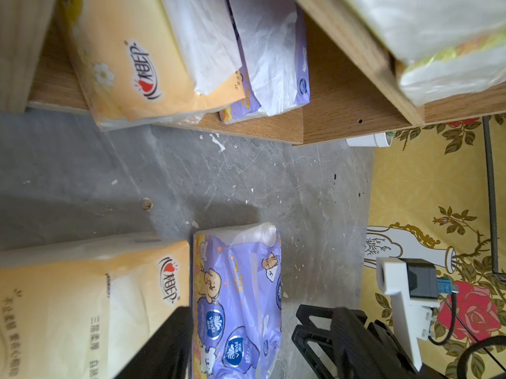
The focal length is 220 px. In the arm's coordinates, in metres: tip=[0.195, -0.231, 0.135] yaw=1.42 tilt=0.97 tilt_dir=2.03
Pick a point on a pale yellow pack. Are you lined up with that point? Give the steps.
Pale yellow pack: at (135, 82)
Spot straight below the gripper: (167, 279)
Gap right in the picture ≈ -0.026 m
Gap up in the picture ≈ 0.106 m
Picture right, in the arm's axes = (cos(yaw), sin(yaw)) = (cos(1.42), sin(1.42)) = (0.150, 0.989)
Picture up, in the arm's axes = (-sin(yaw), cos(yaw)) = (-0.989, 0.150)
Move = gap right * picture right + gap up * picture up = -0.026 * (0.150, 0.989) + 0.106 * (-0.989, 0.150) = (-0.109, -0.010) m
New position = tip + move = (0.195, -0.231) + (-0.109, -0.010) = (0.086, -0.241) m
Length of the move = sqrt((-0.109)^2 + (-0.010)^2) = 0.109 m
Lined up (within 0.02 m)? 0.109 >= 0.02, so no
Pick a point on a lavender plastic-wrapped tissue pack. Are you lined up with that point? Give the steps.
Lavender plastic-wrapped tissue pack: at (235, 254)
Spot straight below the gripper: (167, 279)
Gap right in the picture ≈ 0.067 m
Gap up in the picture ≈ 0.002 m
Picture right, in the arm's axes = (cos(yaw), sin(yaw)) = (cos(1.42), sin(1.42)) = (0.150, 0.989)
Picture up, in the arm's axes = (-sin(yaw), cos(yaw)) = (-0.989, 0.150)
Move = gap right * picture right + gap up * picture up = 0.067 * (0.150, 0.989) + 0.002 * (-0.989, 0.150) = (0.008, 0.067) m
New position = tip + move = (0.195, -0.231) + (0.008, 0.067) = (0.203, -0.164) m
Length of the move = sqrt(0.008^2 + 0.067^2) = 0.067 m
Lined up (within 0.02 m)? 0.067 >= 0.02, so no
